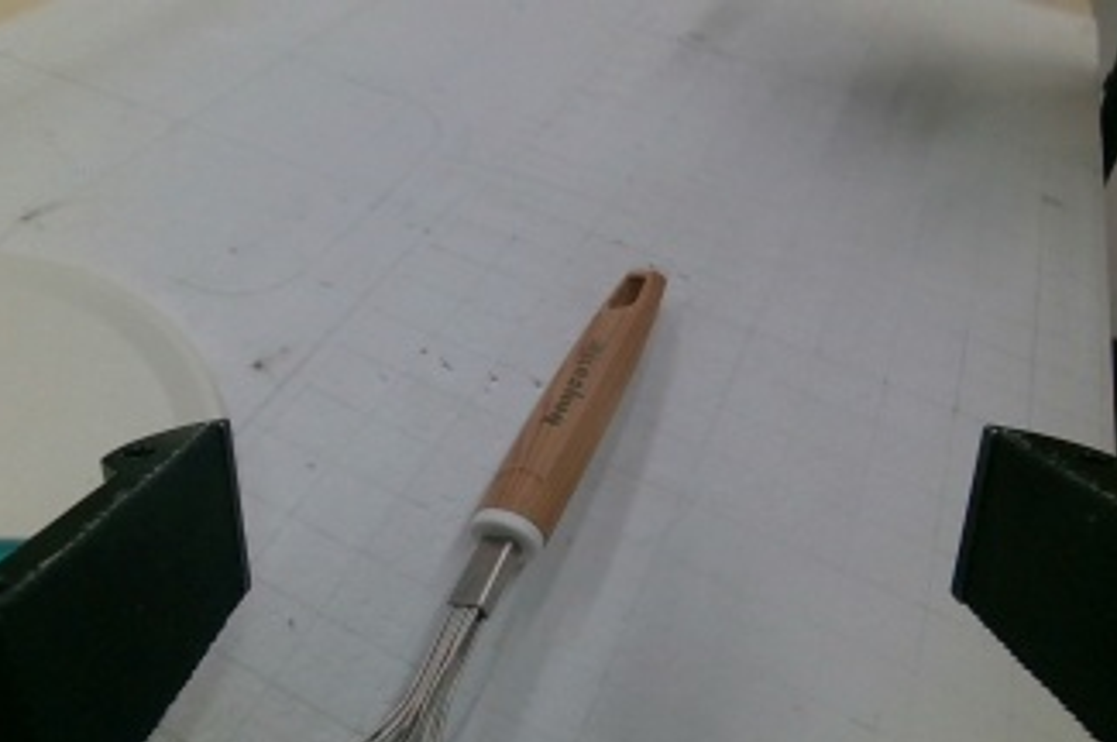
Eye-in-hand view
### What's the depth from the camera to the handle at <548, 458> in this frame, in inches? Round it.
8 inches

